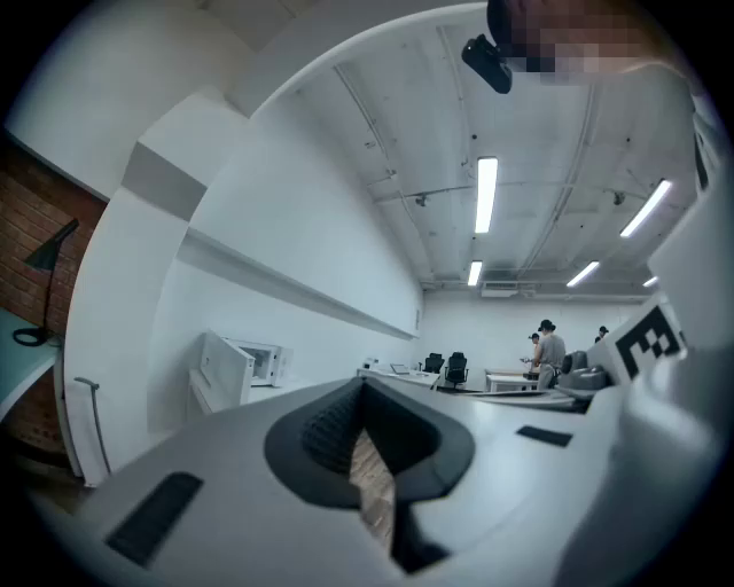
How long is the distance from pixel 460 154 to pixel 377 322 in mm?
2545

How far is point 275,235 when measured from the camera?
1.046 meters

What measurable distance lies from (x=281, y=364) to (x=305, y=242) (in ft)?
2.930

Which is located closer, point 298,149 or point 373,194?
point 298,149

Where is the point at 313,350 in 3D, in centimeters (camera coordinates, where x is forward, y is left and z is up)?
(155.9, 49.4, -54.5)

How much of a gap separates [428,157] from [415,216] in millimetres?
1023

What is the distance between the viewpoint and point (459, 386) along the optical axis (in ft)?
13.137

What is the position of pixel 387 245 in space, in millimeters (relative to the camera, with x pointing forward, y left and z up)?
(2708, -343, 760)

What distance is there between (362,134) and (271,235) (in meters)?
1.485

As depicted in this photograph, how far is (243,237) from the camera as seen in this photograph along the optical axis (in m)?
0.858

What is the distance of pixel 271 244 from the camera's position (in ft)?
3.348

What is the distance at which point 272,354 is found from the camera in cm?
90.2

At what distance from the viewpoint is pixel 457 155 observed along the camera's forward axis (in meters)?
1.521

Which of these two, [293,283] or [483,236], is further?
[483,236]

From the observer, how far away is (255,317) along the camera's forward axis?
108.2 centimetres

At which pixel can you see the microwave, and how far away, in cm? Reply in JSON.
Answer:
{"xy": [248, 365], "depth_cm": 47.1}

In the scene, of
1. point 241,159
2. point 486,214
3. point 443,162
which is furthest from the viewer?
point 486,214

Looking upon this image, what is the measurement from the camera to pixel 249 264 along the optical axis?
3.373 feet
